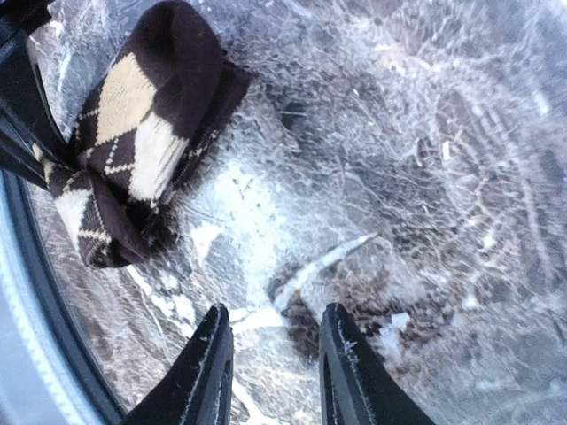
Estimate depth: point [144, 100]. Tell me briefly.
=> It's about 10.6 centimetres away.
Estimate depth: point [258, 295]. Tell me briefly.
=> It's about 11.0 centimetres away.
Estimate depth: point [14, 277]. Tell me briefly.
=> It's about 19.1 centimetres away.
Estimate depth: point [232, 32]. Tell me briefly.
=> It's about 10.6 centimetres away.
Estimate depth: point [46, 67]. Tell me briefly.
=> It's about 16.0 centimetres away.
